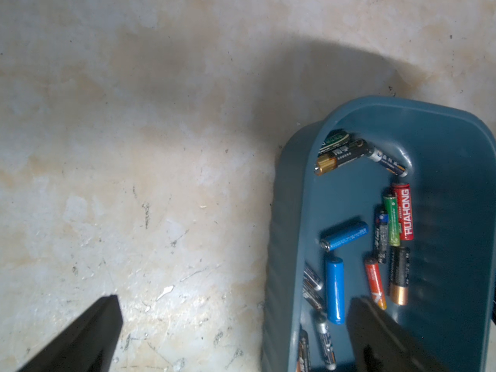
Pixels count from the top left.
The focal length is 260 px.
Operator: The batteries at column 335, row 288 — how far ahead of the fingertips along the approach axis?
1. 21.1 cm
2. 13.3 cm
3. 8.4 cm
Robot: 3
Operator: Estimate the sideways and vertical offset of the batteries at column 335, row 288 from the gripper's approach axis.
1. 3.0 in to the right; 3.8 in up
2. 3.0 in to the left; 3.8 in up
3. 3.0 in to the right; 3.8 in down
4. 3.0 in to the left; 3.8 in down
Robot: 3
